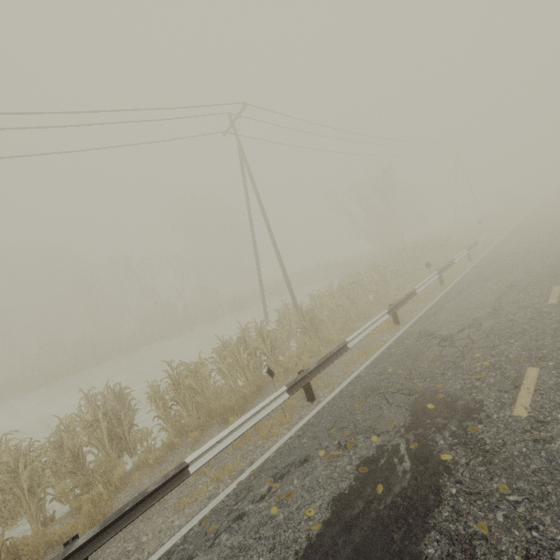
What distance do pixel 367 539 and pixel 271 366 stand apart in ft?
20.7

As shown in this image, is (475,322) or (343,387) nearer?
(343,387)

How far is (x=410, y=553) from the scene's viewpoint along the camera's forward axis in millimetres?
3055

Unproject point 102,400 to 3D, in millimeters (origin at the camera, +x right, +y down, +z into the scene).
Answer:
(-6748, 4582, 10664)

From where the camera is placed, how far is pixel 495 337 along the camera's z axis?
6.85 meters

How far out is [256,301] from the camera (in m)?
30.5

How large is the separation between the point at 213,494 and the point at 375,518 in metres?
3.09

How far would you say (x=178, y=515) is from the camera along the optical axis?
16.4 feet

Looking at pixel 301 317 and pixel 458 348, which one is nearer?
pixel 458 348

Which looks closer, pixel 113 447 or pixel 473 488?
pixel 473 488

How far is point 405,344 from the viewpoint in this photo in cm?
829

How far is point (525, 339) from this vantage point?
630 cm

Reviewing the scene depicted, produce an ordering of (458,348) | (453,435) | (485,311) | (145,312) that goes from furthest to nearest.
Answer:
1. (145,312)
2. (485,311)
3. (458,348)
4. (453,435)

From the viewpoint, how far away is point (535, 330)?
21.5 ft

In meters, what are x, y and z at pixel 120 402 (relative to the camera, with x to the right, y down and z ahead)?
(-5.57, 4.26, 9.77)

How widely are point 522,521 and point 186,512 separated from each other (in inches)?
196

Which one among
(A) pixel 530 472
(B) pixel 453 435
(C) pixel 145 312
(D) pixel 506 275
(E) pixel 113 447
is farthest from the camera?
(C) pixel 145 312

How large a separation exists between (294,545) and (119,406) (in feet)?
28.0

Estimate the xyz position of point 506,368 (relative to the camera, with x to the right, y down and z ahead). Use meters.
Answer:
(4.48, 1.76, 5.55)

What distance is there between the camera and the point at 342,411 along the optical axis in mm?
6082
